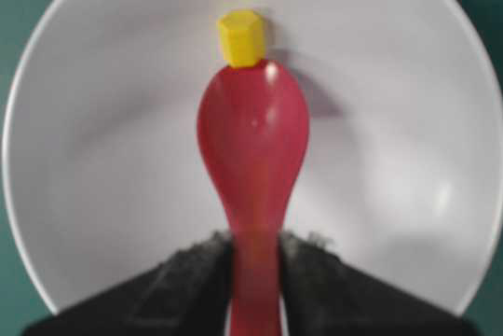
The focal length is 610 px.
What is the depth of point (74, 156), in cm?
20.3
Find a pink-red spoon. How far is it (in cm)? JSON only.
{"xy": [252, 162], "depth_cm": 17.6}
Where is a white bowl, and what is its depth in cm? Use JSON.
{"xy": [409, 172], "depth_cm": 21.0}
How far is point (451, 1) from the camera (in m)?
0.160
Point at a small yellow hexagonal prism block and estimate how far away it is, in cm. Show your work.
Location: (241, 38)
Opposite edges: (239, 9), (246, 66)
Span in the image = √((246 − 239)² + (66 − 9)²) = 57 px
Physical span ≈ 1.9 cm
Distance from the camera = focal length × physical span ÷ span in the image = 610 × 1.9 ÷ 57 = 20.3 cm
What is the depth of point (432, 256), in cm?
19.5
